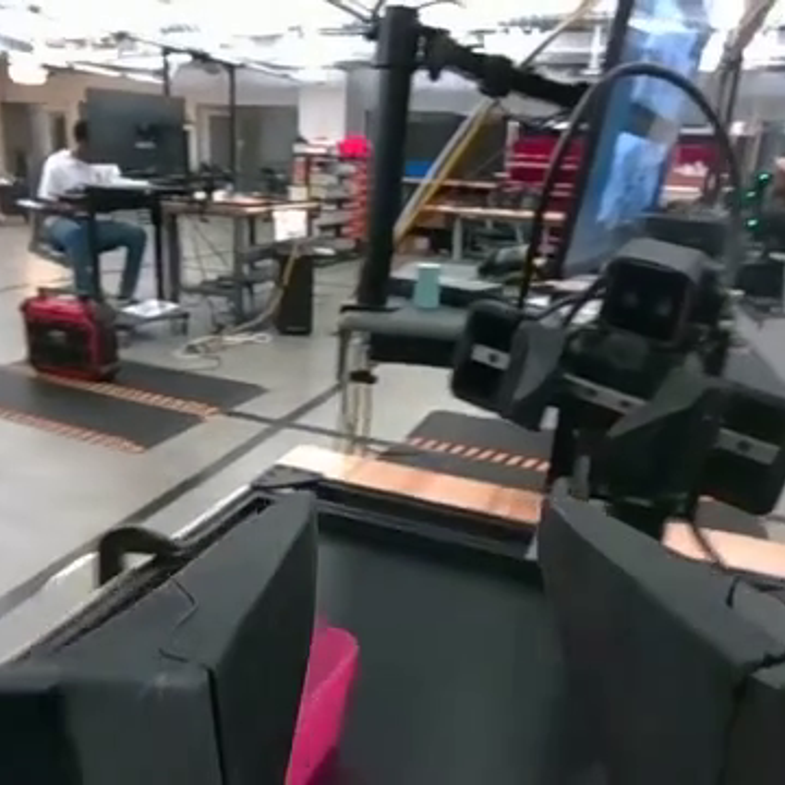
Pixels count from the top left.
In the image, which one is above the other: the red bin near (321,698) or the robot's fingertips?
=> the robot's fingertips
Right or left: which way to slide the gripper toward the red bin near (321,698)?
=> left
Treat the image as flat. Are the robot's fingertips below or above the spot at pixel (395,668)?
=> above
